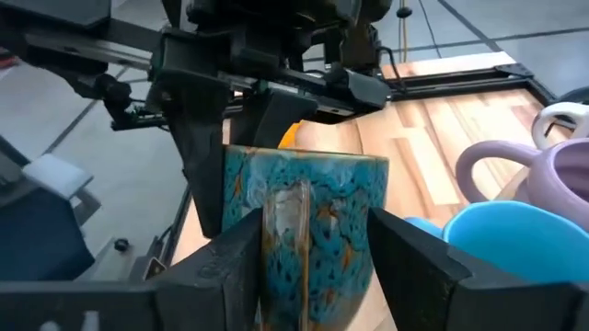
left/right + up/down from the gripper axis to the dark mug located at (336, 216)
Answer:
0.5 centimeters right / 0.3 centimeters up.
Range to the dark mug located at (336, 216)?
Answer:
Approx. 10.3 centimeters.
